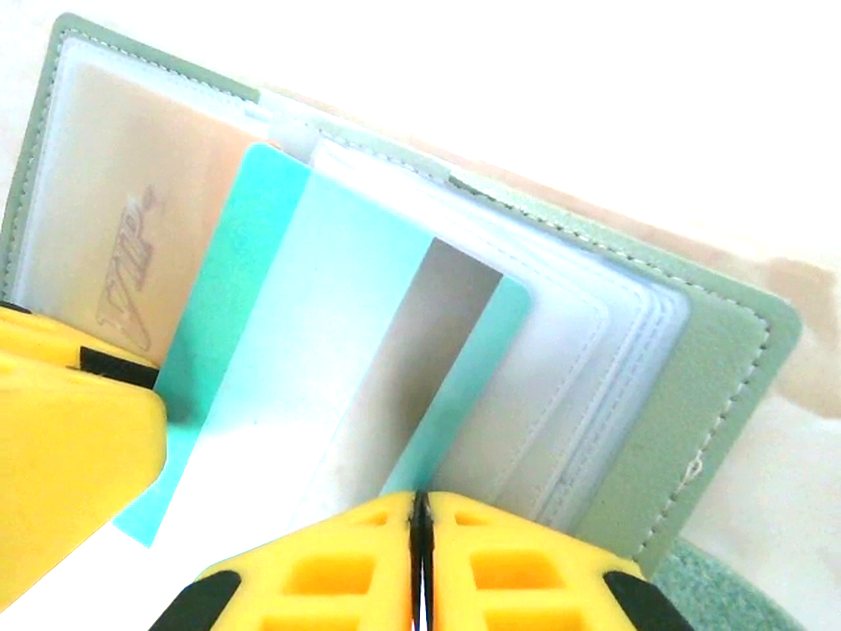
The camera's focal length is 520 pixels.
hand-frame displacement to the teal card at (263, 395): left 0.030 metres, up 0.018 metres, forward 0.012 metres
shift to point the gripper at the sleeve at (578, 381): right 0.024 metres, up 0.029 metres
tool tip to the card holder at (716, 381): 0.054 metres
